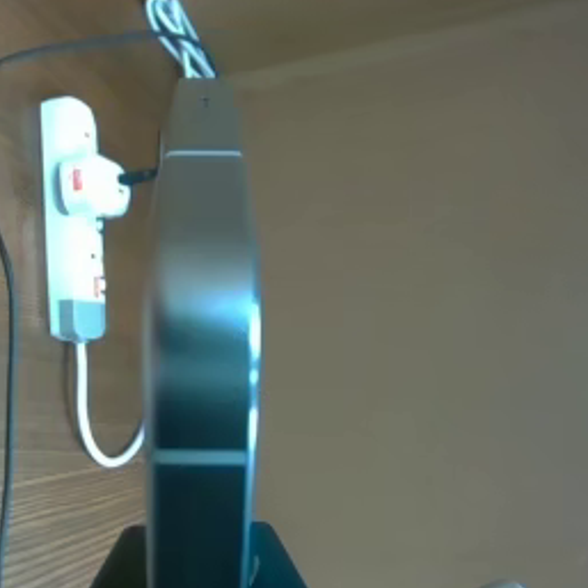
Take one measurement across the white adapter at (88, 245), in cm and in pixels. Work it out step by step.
Physical size ≈ 20.5 cm
Opposite edges: (81, 100), (93, 340)
Size in the image = sqrt((93 - 81)^2 + (340 - 100)^2) = 240 px
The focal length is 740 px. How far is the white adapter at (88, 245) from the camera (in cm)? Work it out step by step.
Distance = focal length * physical size / size in the image = 740 * 20.5 / 240 = 63.2 cm
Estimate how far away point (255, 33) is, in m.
0.942
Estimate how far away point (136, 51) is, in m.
0.810
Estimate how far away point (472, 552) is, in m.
0.874
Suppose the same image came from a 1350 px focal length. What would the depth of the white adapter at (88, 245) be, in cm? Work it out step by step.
Distance = focal length * physical size / size in the image = 1350 * 20.5 / 240 = 115.3 cm
